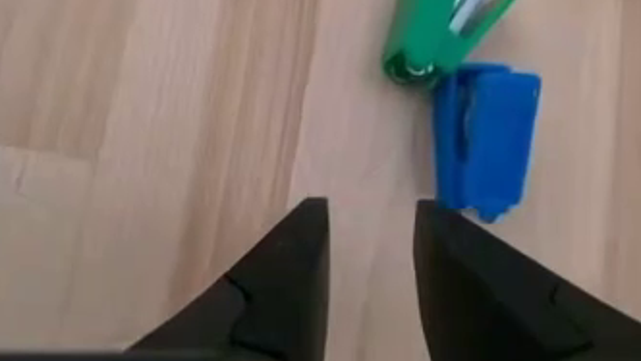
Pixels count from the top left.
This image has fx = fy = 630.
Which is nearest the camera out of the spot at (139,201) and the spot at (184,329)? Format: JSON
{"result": "spot at (184,329)"}

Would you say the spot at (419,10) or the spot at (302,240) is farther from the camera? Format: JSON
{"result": "spot at (419,10)"}

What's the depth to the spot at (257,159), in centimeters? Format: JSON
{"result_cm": 15.8}

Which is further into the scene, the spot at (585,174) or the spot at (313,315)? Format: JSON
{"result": "spot at (585,174)"}

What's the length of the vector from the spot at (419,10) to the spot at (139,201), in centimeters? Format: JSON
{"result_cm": 8.4}

